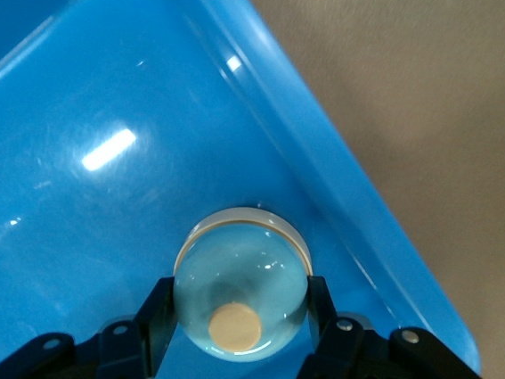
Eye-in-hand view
- Can I get the width of the pale blue bell in millimetres? Tell me briefly.
- About 55 millimeters.
